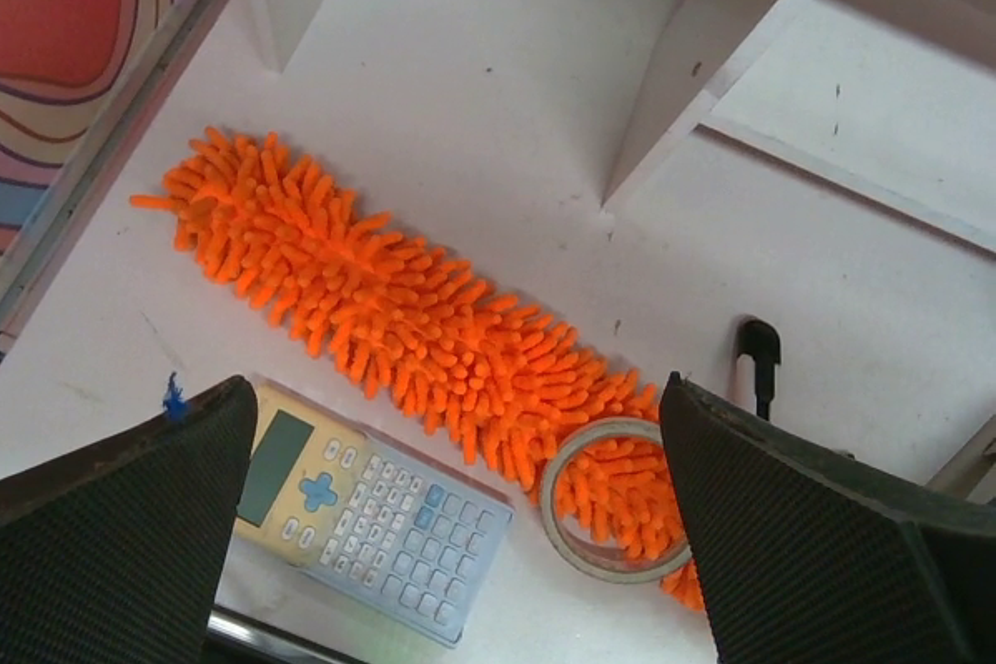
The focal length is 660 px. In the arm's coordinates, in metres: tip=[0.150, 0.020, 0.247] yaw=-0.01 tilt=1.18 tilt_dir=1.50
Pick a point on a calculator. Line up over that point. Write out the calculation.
Calculator: at (373, 521)
Where the gripper would land: (391, 462)
Gap right in the picture ≈ -0.009 m
Gap up in the picture ≈ -0.031 m
Picture right, in the arm's axes = (cos(yaw), sin(yaw)) = (cos(-0.01), sin(-0.01)) = (1.000, -0.010)
Picture up, in the arm's axes = (-sin(yaw), cos(yaw)) = (0.010, 1.000)
Move = gap right × picture right + gap up × picture up = -0.009 × (1.000, -0.010) + (-0.031) × (0.010, 1.000) = (-0.009, -0.031) m
Target = tip + move = (0.150, 0.020) + (-0.009, -0.031) = (0.141, -0.011) m
Length of the move = √((-0.009)² + (-0.031)²) = 0.032 m
Lined up before moving (within 0.02 m)? 0.032 ≥ 0.02, so no
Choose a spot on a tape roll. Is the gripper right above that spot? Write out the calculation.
Tape roll: at (602, 563)
Where the gripper would land: (391, 462)
Gap right in the picture ≈ 0.119 m
Gap up in the picture ≈ -0.054 m
Picture right, in the arm's axes = (cos(yaw), sin(yaw)) = (cos(-0.01), sin(-0.01)) = (1.000, -0.010)
Picture up, in the arm's axes = (-sin(yaw), cos(yaw)) = (0.010, 1.000)
Move = gap right × picture right + gap up × picture up = 0.119 × (1.000, -0.010) + (-0.054) × (0.010, 1.000) = (0.118, -0.055) m
Target = tip + move = (0.150, 0.020) + (0.118, -0.055) = (0.268, -0.035) m
Length of the move = √(0.118² + (-0.055)²) = 0.130 m
Lined up (within 0.02 m)? 0.130 ≥ 0.02, so no
